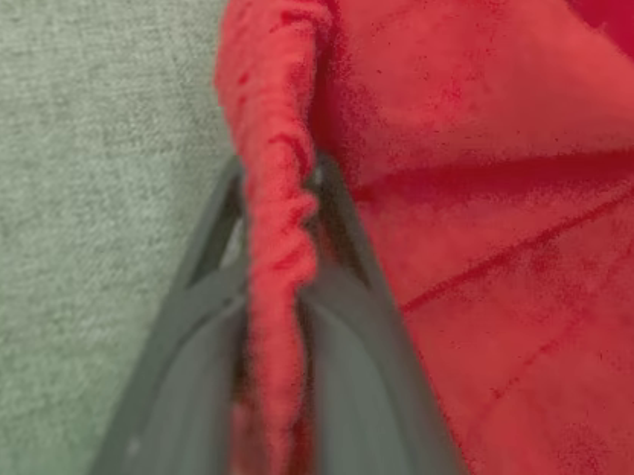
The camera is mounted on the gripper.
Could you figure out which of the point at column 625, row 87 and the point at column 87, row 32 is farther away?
the point at column 87, row 32
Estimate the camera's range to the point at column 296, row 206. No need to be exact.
90 millimetres
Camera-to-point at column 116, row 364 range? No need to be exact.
109 millimetres
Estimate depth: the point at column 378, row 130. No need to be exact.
105 millimetres
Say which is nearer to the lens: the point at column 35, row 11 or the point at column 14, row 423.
the point at column 14, row 423
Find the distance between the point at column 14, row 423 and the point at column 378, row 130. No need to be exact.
66 millimetres
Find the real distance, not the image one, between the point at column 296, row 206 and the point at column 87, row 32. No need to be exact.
66 millimetres
